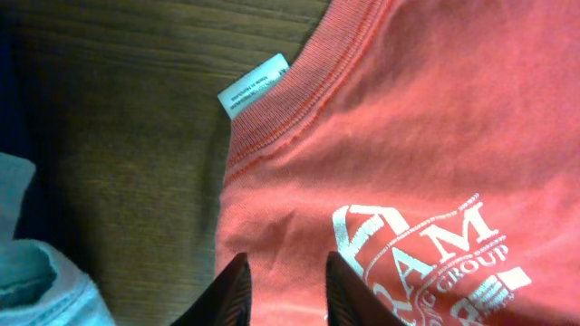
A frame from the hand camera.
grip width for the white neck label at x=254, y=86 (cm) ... 1.1
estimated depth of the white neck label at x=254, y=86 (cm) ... 12.9
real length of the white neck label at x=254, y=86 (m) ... 0.034
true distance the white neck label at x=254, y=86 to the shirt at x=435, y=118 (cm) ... 7.9
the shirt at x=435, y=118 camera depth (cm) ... 12.5
